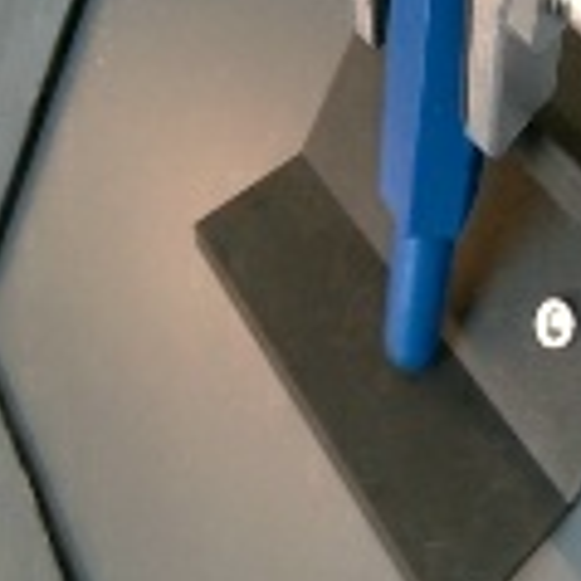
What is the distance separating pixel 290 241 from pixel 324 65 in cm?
5.2

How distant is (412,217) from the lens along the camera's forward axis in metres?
0.162

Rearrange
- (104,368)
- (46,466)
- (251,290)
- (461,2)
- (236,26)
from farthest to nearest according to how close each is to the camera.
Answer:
(46,466) → (104,368) → (236,26) → (251,290) → (461,2)

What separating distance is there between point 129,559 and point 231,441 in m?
0.068

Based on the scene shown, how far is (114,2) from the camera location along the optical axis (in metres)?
0.340

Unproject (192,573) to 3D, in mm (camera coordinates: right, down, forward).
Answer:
(-34, 77, 293)

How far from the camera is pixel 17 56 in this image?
36.0cm

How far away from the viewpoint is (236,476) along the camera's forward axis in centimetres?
27.8

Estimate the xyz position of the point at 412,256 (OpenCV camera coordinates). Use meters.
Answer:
(0.029, -0.006, 0.179)

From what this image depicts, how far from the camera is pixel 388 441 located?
0.652ft

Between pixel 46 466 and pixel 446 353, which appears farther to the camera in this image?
pixel 46 466

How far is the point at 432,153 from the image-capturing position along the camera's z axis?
0.149m

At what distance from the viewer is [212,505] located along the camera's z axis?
28.7 centimetres

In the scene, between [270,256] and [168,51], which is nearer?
[270,256]

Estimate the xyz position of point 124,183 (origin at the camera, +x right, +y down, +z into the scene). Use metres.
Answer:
(-0.068, -0.034, 0.330)

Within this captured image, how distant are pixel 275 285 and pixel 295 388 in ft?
0.089

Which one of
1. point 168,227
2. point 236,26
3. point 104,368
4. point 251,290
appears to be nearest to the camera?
point 251,290

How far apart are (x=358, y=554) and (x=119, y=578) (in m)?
0.123

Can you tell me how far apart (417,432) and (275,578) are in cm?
8.7

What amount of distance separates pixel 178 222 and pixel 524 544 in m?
0.171

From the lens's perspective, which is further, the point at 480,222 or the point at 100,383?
the point at 100,383

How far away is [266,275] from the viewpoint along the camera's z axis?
22.8 cm

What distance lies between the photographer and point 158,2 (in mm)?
319
